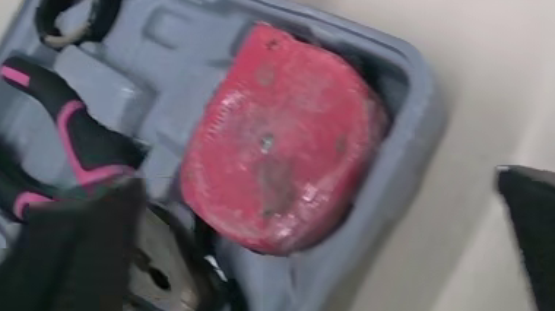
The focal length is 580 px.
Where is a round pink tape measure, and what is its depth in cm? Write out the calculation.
Position in the image: (276, 139)
Edges: (235, 241), (330, 51)
Size in pixels = sqrt((330 - 235)^2 + (241 - 51)^2) = 212 px
Actual size ≈ 5.5 cm
Distance = focal length * actual size / size in pixels = 580 * 5.5 / 212 = 15.0 cm
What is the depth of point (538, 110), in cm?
13.7
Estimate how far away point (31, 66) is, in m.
0.241
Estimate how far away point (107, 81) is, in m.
0.213
